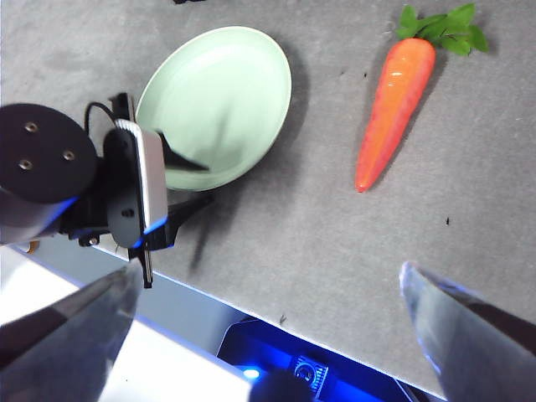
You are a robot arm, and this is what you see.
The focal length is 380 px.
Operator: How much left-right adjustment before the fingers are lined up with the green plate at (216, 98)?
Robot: 7 centimetres left
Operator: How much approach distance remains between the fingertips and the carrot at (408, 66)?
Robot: roughly 23 centimetres
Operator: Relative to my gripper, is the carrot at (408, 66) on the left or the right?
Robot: right
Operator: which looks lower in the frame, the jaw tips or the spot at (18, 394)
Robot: the spot at (18, 394)
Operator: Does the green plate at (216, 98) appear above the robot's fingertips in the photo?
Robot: yes
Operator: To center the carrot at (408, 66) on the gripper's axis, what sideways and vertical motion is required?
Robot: 11 centimetres right / 6 centimetres up
